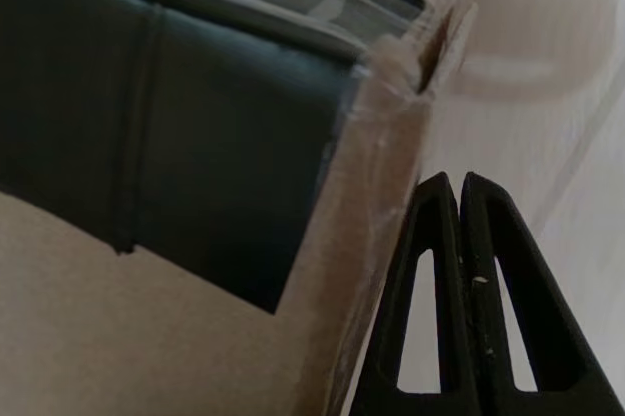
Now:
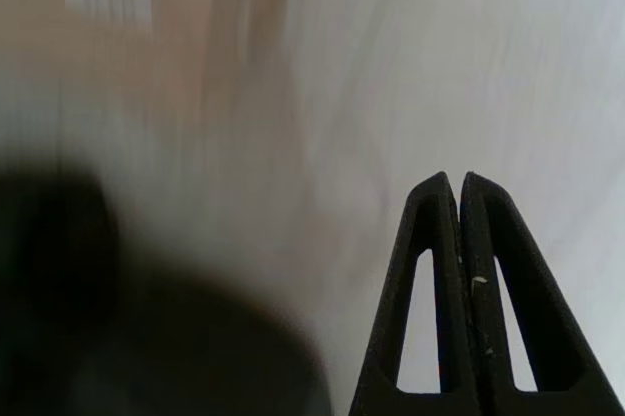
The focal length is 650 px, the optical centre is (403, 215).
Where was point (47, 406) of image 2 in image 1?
out of view
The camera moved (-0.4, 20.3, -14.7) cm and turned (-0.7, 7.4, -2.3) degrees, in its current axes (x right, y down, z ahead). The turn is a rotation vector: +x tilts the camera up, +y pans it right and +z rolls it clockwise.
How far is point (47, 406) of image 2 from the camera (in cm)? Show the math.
Same point in image 1: out of view, so can't triangulate
Depth ≈ 34.2 cm
